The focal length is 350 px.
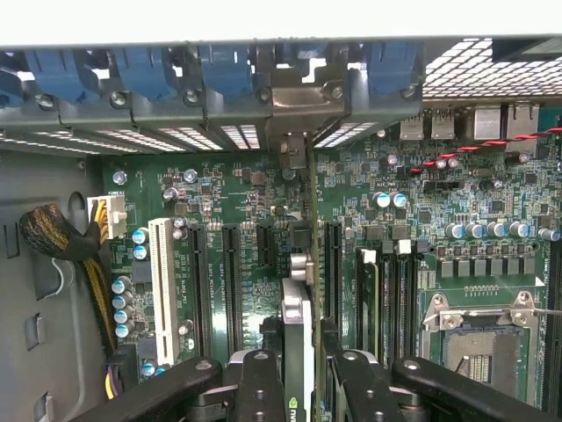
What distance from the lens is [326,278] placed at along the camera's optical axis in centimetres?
21.2

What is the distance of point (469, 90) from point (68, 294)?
0.222 meters

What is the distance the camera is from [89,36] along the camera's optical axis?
0.182 feet

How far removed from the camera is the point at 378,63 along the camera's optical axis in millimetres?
85

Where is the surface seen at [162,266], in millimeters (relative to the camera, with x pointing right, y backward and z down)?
(-68, -200, 30)

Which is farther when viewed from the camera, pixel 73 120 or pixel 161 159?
pixel 161 159

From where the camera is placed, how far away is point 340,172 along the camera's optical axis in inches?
8.26

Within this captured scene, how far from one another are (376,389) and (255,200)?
14.0 centimetres

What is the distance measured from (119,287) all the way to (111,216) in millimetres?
48

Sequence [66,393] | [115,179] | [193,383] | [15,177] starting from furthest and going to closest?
[115,179]
[66,393]
[15,177]
[193,383]

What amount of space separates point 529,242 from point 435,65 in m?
0.157

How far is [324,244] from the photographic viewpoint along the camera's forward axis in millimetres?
211

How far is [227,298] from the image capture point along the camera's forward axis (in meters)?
0.214

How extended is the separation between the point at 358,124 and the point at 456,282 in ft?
0.498

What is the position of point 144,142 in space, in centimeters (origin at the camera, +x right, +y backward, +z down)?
(-5.9, -14.8, -3.1)

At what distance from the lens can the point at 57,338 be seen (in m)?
0.170

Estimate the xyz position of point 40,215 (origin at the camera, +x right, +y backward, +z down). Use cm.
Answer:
(-9.9, -14.2, 0.0)

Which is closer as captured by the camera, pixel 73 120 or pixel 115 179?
pixel 73 120

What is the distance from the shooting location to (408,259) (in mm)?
210

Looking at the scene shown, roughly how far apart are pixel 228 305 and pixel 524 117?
196 mm

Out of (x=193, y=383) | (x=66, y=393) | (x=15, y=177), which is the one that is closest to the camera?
(x=193, y=383)

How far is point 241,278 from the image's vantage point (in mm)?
214

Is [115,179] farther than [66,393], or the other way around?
[115,179]
